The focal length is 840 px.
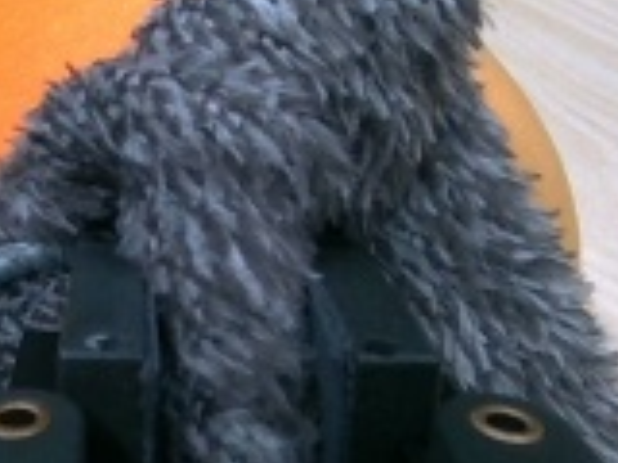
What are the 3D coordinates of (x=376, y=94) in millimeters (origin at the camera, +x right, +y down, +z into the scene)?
(6, -14, 87)

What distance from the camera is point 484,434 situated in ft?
0.23

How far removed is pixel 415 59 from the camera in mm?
91

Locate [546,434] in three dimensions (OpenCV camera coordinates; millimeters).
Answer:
(18, 16, 72)

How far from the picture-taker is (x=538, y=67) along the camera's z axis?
24.8 centimetres

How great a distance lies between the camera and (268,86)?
0.267 ft

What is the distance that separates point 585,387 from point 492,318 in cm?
1.2

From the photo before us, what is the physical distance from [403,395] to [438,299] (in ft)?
0.09

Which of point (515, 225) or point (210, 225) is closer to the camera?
point (210, 225)

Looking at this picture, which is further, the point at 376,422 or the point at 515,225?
the point at 515,225

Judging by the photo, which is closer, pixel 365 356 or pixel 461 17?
pixel 365 356

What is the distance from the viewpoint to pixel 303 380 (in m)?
0.08

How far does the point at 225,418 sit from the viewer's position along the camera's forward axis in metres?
0.08

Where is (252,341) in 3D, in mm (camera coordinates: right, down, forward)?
(-5, 10, 78)

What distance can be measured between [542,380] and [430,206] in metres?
0.02

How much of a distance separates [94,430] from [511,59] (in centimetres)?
20.5

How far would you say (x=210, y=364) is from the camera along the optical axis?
7.7cm

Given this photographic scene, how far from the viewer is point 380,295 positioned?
8.1 cm

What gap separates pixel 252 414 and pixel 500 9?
0.21 metres

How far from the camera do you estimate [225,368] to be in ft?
0.25
